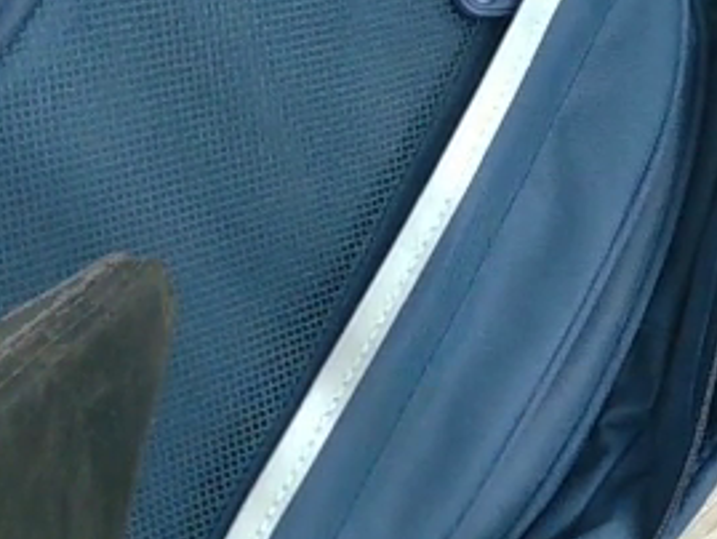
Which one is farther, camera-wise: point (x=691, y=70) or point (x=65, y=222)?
point (x=691, y=70)
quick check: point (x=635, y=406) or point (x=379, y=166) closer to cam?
point (x=379, y=166)
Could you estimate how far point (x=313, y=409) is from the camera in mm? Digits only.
252
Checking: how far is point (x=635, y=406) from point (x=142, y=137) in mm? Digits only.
160
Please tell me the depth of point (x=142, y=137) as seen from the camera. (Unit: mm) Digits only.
240
